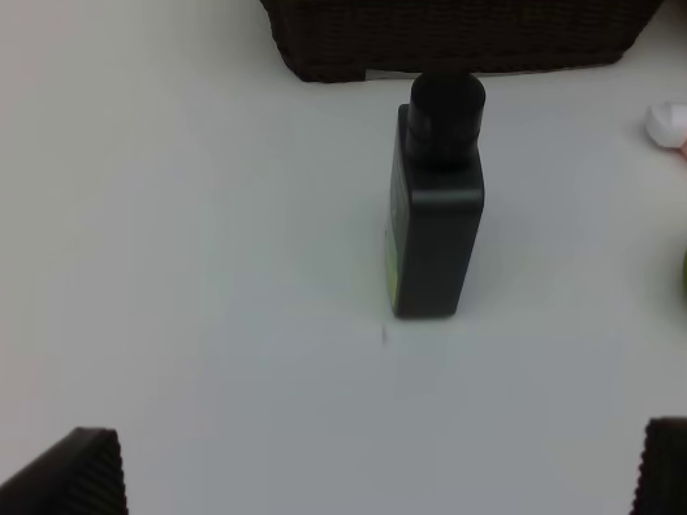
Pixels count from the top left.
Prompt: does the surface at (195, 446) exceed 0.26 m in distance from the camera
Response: Yes

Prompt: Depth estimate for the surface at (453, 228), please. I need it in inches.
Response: 13.1 in

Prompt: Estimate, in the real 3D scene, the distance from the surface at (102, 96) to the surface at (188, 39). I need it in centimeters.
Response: 7.4 cm

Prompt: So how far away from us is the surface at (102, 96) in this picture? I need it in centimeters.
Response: 50.6 cm

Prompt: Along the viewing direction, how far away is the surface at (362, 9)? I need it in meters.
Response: 0.460 m

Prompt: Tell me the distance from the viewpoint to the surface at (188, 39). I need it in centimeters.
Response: 54.0 cm

